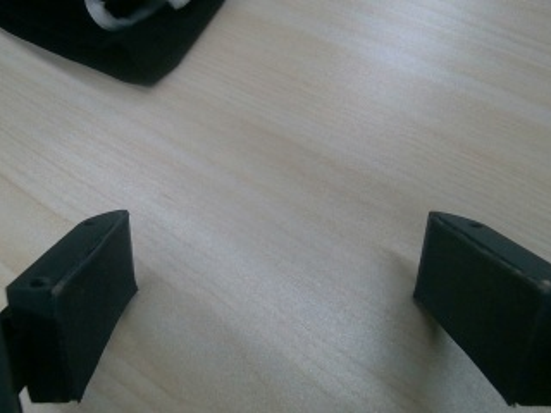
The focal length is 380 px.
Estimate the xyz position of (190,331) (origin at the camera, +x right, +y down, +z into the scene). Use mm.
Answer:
(-24, 34, 101)

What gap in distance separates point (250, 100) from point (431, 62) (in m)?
0.079

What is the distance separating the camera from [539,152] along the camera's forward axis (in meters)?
0.144

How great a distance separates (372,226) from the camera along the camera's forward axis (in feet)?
0.404

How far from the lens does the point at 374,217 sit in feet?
0.409

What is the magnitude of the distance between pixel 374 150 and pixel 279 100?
0.132 feet

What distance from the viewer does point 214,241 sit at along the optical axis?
0.378 ft

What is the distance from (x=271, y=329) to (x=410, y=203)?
0.062m

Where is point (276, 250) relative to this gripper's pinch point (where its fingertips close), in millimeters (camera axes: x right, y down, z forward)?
(2, 7, 3)

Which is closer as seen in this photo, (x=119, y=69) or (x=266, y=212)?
(x=266, y=212)

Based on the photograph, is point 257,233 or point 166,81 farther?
point 166,81

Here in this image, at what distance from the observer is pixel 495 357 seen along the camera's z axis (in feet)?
0.240

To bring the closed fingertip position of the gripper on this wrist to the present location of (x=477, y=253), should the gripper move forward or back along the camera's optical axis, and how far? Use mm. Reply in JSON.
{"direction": "back", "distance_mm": 37}

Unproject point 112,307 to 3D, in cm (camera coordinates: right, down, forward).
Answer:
(-3.5, 2.2, 7.8)

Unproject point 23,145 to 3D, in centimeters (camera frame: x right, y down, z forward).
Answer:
(-9.0, -2.2, 12.5)

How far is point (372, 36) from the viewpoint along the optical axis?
0.168 meters

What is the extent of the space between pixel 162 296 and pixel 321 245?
5.0 cm

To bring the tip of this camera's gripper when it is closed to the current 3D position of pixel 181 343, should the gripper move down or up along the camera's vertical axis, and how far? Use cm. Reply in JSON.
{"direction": "down", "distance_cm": 3.1}

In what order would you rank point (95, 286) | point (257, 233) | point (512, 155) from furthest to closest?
point (512, 155)
point (257, 233)
point (95, 286)

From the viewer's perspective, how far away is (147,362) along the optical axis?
0.096 meters

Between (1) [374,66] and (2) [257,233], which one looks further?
(1) [374,66]

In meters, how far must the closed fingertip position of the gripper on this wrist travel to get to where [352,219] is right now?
0.028

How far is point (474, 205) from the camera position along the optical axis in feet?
0.427

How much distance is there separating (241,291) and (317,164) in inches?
2.06

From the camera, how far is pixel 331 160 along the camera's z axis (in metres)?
0.134

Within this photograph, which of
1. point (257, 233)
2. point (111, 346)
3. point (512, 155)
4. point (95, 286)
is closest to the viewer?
point (95, 286)

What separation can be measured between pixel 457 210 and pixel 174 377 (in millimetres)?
102
